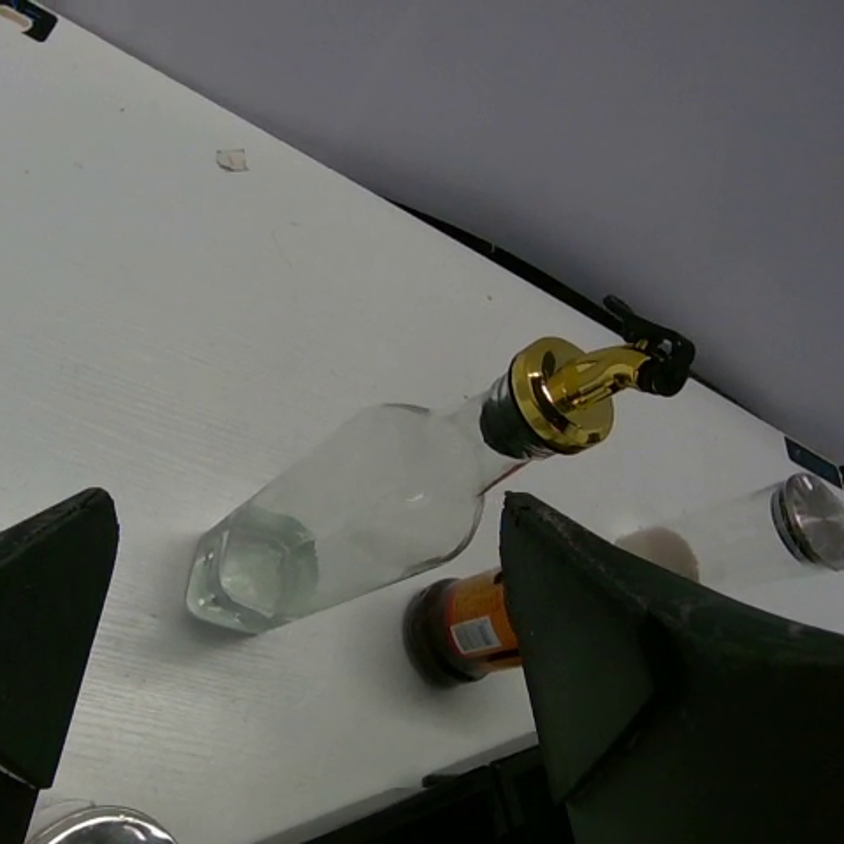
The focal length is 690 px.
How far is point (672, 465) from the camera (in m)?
0.676
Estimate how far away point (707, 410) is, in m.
0.750
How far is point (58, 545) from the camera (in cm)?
11.9
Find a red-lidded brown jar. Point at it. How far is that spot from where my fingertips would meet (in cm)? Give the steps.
Where the fingertips would meet: pixel (304, 506), depth: about 14.9 cm
Red-lidded brown jar: pixel (461, 640), depth: about 40.5 cm
Forward = object depth - fingertip depth = 40.5 - 14.9 = 25.6 cm
Right of the fingertips: about 8.3 cm
Down from the fingertips: about 10.8 cm
Distance = sqrt(forward^2 + right^2 + down^2) = sqrt(25.6^2 + 8.3^2 + 10.8^2) = 29.0 cm
